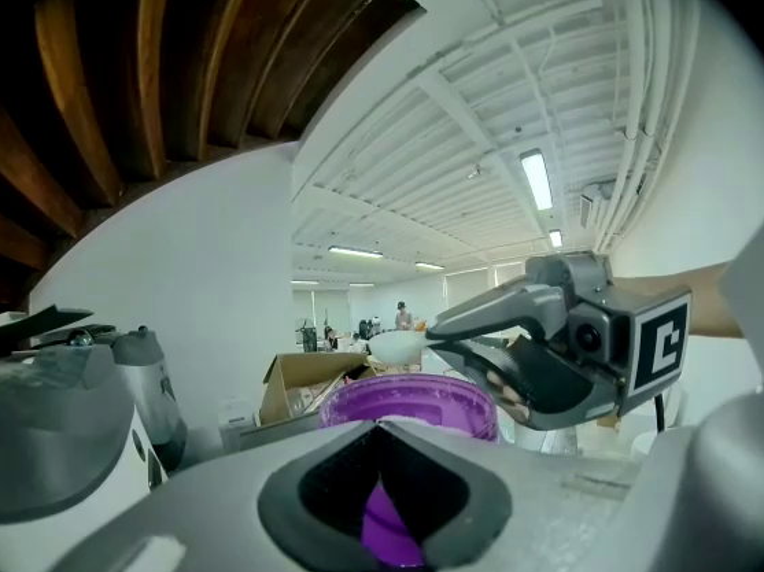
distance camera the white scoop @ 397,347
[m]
Approximately 0.17 metres.

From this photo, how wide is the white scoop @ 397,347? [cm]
Approximately 5 centimetres.

